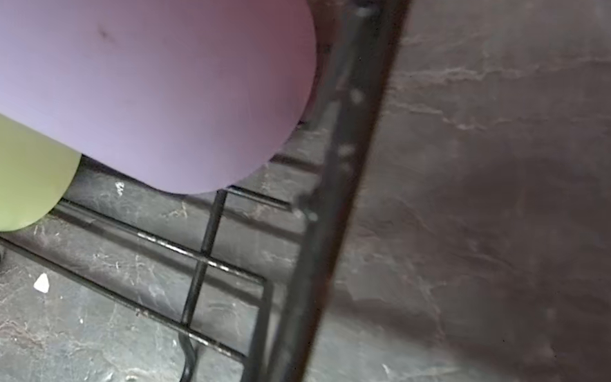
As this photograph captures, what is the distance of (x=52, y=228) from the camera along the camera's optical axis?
199 millimetres

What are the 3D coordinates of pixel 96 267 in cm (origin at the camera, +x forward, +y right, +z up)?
(19.4, -9.4, -3.2)

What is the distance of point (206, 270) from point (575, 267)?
4.64 inches

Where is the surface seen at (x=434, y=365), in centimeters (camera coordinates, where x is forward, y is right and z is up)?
(17.0, 3.8, -5.2)

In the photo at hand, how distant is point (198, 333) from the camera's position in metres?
0.18

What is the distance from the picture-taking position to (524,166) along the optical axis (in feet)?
0.56

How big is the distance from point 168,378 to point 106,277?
4.8 centimetres

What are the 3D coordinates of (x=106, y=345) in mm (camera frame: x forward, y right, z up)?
(190, -87, -63)

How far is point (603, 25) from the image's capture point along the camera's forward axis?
0.17 metres

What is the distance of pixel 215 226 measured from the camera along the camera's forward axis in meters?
0.19

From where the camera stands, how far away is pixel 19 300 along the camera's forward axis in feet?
0.65

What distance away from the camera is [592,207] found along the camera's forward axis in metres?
0.17

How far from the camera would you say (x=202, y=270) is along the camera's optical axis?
0.18 metres

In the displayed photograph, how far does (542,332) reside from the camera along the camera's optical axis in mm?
167

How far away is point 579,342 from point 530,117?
2.51 inches

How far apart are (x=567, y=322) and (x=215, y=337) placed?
112mm

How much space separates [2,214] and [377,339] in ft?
0.47

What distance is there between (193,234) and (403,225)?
78 millimetres

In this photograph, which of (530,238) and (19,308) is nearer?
(530,238)

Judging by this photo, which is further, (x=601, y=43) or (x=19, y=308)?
(x=19, y=308)
